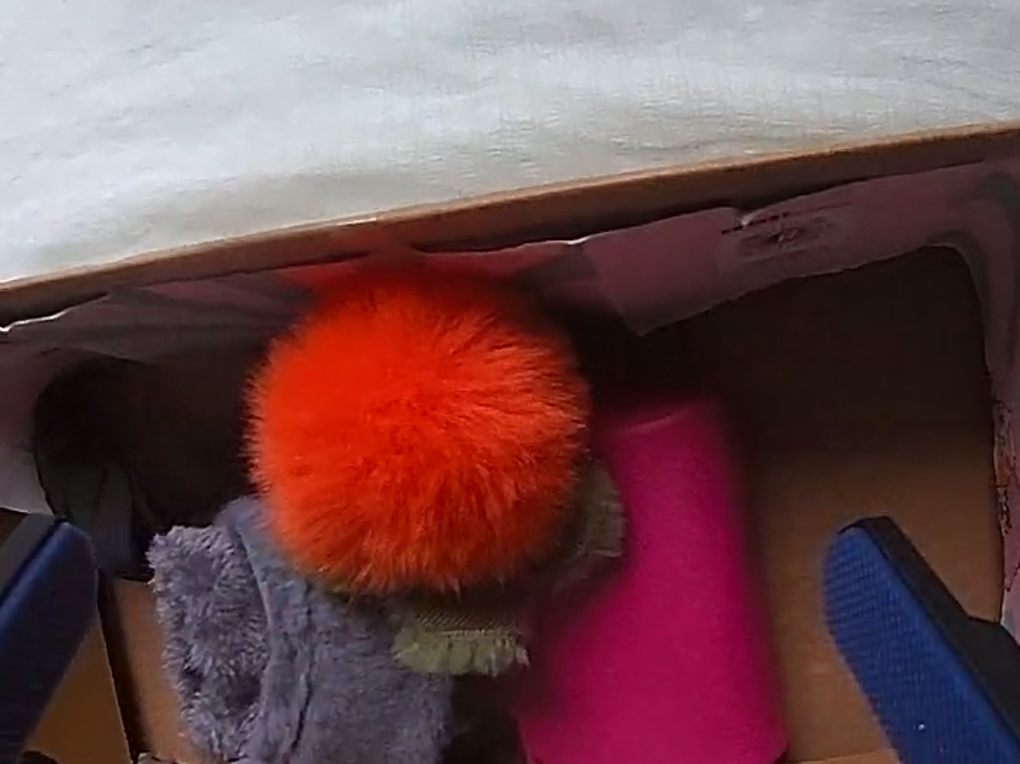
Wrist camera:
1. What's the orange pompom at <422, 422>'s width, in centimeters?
approx. 7.1 centimeters
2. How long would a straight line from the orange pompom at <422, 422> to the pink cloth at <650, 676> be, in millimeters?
approx. 86 millimeters
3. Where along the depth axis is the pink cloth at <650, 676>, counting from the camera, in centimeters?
approx. 18.4 centimeters
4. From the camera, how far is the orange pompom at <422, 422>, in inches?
approx. 6.5 inches
